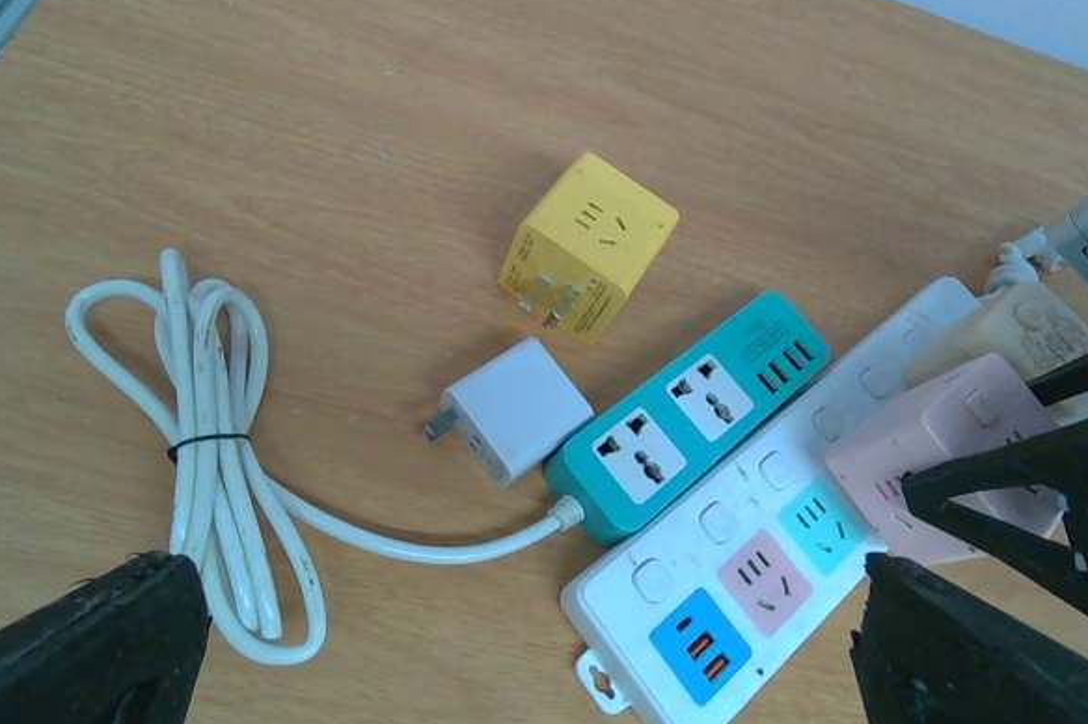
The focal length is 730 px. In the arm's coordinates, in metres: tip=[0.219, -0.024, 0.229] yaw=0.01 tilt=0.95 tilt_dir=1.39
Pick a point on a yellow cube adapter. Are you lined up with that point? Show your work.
Yellow cube adapter: at (587, 246)
Spot straight below the gripper: (384, 670)
Gap right in the image ≈ 0.070 m
Gap up in the image ≈ 0.175 m
Image right, in the arm's axes = (cos(yaw), sin(yaw)) = (cos(0.01), sin(0.01)) = (1.000, 0.010)
Image up, in the arm's axes = (-sin(yaw), cos(yaw)) = (-0.010, 1.000)
Move = gap right * image right + gap up * image up = 0.070 * (1.000, 0.010) + 0.175 * (-0.010, 1.000) = (0.068, 0.176) m
Target = tip + move = (0.219, -0.024) + (0.068, 0.176) = (0.287, 0.152) m
Length of the move = sqrt(0.068^2 + 0.176^2) = 0.189 m
Lined up (within 0.02 m)? 0.189 >= 0.02, so no
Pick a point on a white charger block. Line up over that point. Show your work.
White charger block: at (515, 412)
Spot straight below the gripper: (384, 670)
Gap right in the image ≈ 0.045 m
Gap up in the image ≈ 0.105 m
Image right, in the arm's axes = (cos(yaw), sin(yaw)) = (cos(0.01), sin(0.01)) = (1.000, 0.010)
Image up, in the arm's axes = (-sin(yaw), cos(yaw)) = (-0.010, 1.000)
Move = gap right * image right + gap up * image up = 0.045 * (1.000, 0.010) + 0.105 * (-0.010, 1.000) = (0.044, 0.105) m
Target = tip + move = (0.219, -0.024) + (0.044, 0.105) = (0.263, 0.081) m
Length of the move = sqrt(0.044^2 + 0.105^2) = 0.114 m
Lined up before moving (within 0.02 m)? 0.114 >= 0.02, so no
